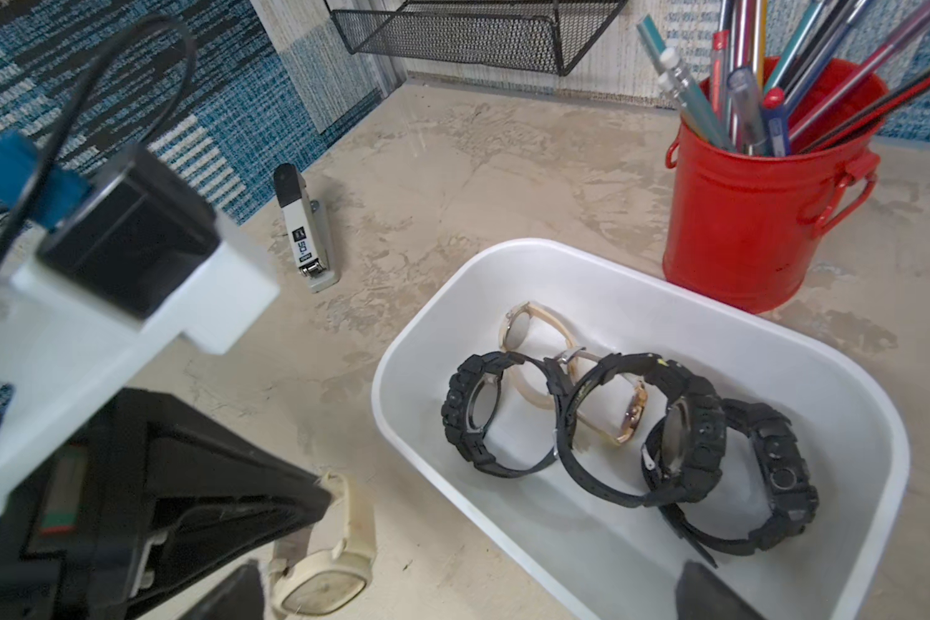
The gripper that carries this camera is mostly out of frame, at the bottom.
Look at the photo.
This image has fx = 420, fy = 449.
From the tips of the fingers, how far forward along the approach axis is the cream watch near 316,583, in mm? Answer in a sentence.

Projected onto the approach axis, the distance from the fingertips to the cream watch near 316,583 comes to 52 mm.

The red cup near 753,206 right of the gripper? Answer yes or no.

yes

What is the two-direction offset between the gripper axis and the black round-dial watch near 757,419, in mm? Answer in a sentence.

The in-plane displacement from the gripper axis to the black round-dial watch near 757,419 amounts to 146 mm right and 35 mm down.

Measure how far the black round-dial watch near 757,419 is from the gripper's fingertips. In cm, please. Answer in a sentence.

The separation between the fingertips and the black round-dial watch near 757,419 measures 19.0 cm.

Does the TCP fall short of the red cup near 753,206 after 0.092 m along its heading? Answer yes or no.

yes

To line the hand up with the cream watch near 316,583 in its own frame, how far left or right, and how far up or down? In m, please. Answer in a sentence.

The alignment correction needed for the cream watch near 316,583 in gripper coordinates is 0.064 m left and 0.067 m down.

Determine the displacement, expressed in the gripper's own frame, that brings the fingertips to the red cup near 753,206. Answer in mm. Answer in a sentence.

Using the gripper's own axes, the move from the fingertips to the red cup near 753,206 is 157 mm right, 52 mm up and 185 mm forward.

